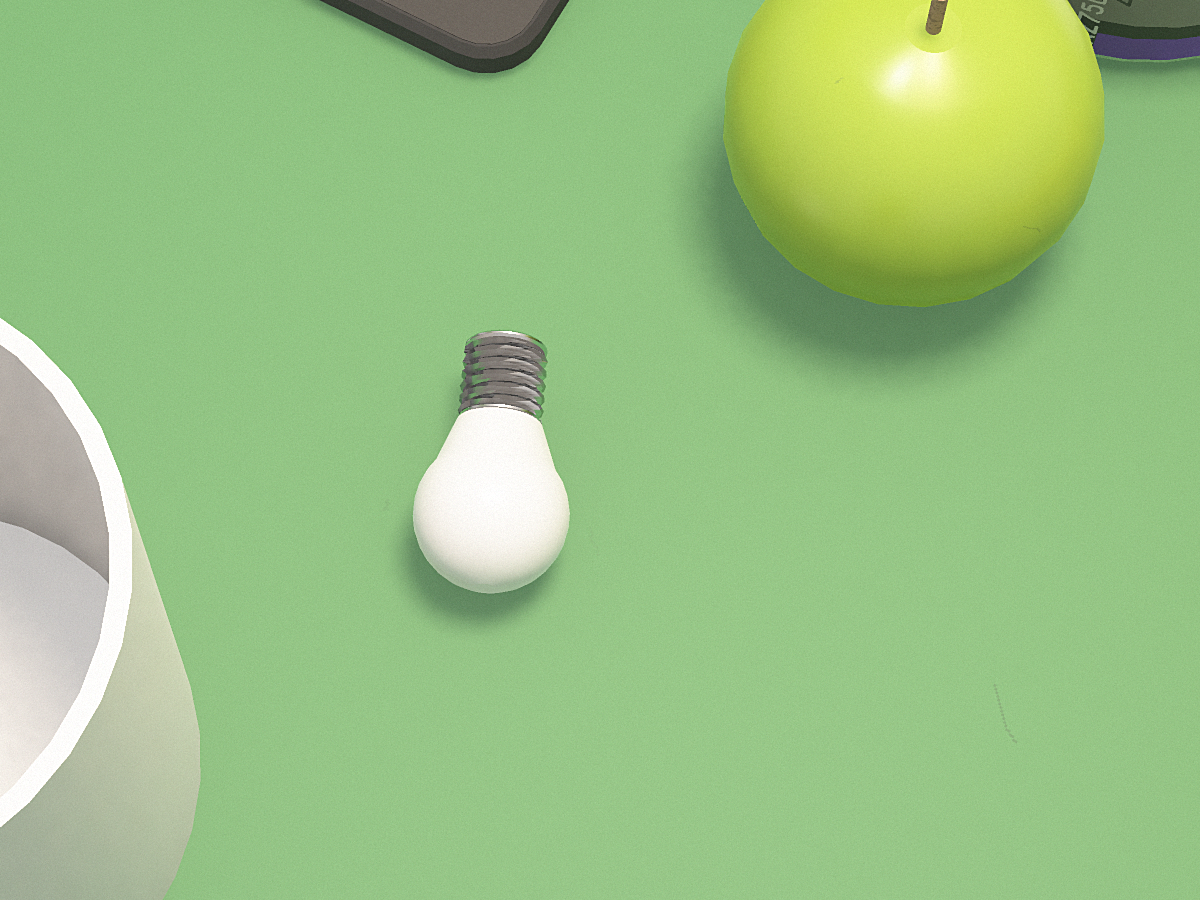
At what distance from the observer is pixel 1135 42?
532 millimetres

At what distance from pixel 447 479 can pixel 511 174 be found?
0.070 m

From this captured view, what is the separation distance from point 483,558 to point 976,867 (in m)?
0.091

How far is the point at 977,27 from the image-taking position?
0.480 m

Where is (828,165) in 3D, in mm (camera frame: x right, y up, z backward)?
(35, 44, -481)

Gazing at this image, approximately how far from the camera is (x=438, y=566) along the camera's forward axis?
1.607 feet

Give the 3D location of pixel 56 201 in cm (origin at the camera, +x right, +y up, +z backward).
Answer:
(-9.3, 4.2, -52.9)

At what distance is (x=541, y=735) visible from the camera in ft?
1.620

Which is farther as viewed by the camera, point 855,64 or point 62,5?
point 62,5

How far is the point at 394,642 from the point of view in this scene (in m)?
0.499

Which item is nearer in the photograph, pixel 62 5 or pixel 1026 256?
pixel 1026 256

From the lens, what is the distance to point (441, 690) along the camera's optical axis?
19.54 inches

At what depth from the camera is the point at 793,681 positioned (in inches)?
19.60

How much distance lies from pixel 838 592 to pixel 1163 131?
10.4cm

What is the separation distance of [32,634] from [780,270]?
13.9cm

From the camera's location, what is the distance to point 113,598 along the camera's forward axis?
1.336 feet

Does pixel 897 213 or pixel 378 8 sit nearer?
pixel 897 213

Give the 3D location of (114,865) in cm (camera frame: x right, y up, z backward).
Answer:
(-7.0, -6.0, -44.6)

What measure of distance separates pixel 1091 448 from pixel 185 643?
6.00 inches

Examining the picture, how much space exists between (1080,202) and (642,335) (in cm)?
7.6

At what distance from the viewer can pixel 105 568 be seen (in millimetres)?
489
